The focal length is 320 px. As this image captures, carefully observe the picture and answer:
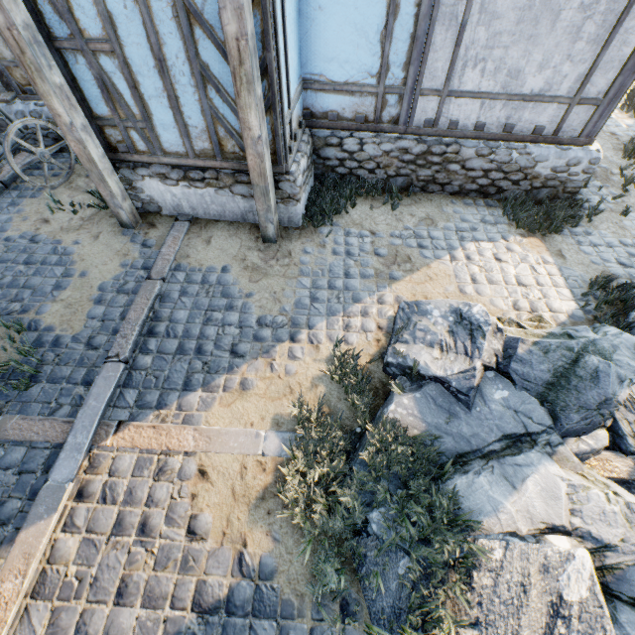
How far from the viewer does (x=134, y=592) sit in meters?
2.86

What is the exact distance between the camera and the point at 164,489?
3330 millimetres

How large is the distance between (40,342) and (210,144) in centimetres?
371

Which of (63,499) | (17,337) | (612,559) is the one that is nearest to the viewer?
(612,559)

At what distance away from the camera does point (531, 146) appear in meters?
5.46

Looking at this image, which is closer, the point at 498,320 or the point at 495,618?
the point at 495,618

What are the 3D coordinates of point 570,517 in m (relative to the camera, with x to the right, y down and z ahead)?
(2.34, 1.85, 2.94)

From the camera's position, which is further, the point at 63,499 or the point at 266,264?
the point at 266,264

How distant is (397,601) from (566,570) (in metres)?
1.43

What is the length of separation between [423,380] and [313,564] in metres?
2.13

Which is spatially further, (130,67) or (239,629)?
(130,67)

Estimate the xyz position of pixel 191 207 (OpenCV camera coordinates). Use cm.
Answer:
(-227, -199, 575)

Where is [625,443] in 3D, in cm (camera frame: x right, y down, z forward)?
(338, 138, 349)

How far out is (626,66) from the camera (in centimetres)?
454

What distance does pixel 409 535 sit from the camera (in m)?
2.79

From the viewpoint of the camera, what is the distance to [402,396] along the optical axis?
355cm

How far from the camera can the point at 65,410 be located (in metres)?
3.82

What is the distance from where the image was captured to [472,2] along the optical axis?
167 inches

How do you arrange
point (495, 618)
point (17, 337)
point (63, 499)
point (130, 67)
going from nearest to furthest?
point (495, 618)
point (63, 499)
point (130, 67)
point (17, 337)

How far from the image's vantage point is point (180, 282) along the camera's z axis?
16.4ft

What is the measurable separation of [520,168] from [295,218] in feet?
13.6

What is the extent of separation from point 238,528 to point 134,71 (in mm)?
5618

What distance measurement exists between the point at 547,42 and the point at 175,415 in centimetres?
709
